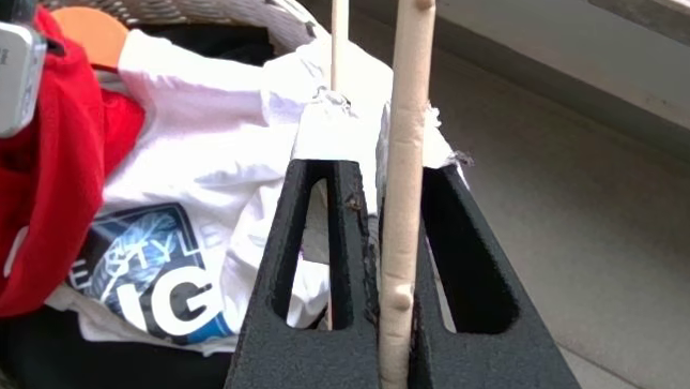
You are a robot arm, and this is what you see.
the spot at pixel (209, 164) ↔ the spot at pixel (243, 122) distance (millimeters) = 36
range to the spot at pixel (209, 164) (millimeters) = 430
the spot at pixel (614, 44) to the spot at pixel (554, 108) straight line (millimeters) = 173
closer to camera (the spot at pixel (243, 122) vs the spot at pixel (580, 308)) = spot at pixel (243, 122)
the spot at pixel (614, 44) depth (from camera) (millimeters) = 609
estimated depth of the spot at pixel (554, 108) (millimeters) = 778
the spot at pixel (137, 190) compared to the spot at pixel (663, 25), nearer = spot at pixel (137, 190)
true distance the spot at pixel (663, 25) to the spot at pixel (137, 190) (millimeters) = 402
